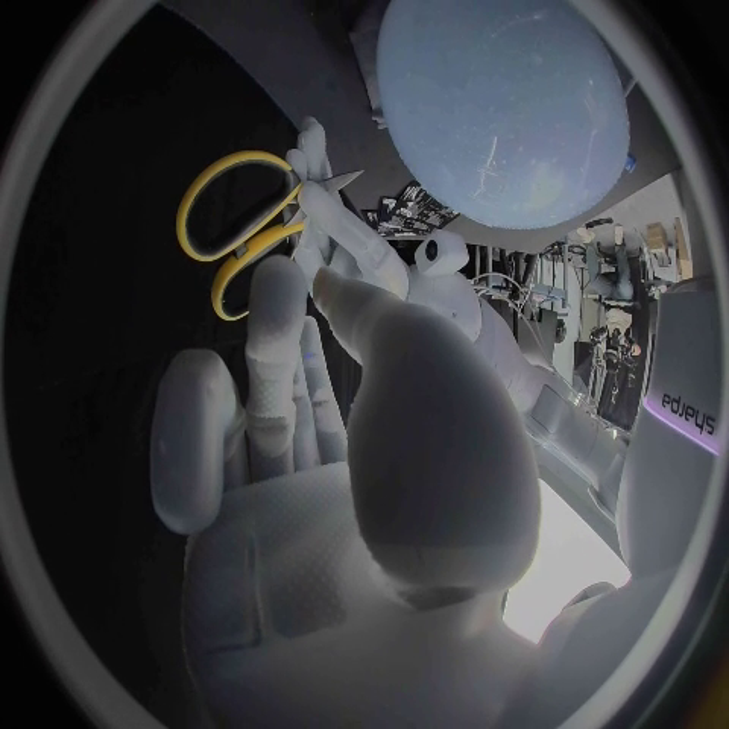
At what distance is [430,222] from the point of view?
18.58 inches

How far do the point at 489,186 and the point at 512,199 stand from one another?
0.016m

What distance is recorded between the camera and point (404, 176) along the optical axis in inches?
13.48

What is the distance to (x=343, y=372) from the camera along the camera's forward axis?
131.0 cm

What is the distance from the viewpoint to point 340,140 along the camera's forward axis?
0.831 feet

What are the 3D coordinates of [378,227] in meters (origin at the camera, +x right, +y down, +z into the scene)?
(0.059, -0.328, 0.559)

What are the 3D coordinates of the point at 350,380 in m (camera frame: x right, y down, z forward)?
(-0.063, 0.093, 1.400)

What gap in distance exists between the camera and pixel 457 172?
0.095 m

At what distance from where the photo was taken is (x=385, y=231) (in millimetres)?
586

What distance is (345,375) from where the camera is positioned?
1342mm

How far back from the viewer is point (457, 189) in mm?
106

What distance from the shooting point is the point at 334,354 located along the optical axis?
3.770 ft

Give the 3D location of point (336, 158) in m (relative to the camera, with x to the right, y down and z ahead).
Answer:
(-0.041, -0.296, 0.297)
